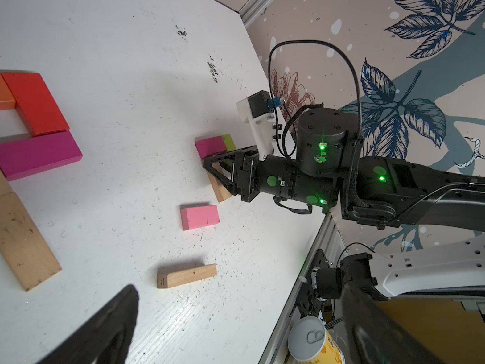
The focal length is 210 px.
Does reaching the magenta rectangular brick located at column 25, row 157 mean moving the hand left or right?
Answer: left
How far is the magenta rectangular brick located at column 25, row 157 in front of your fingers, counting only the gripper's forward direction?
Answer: ~11.3 cm
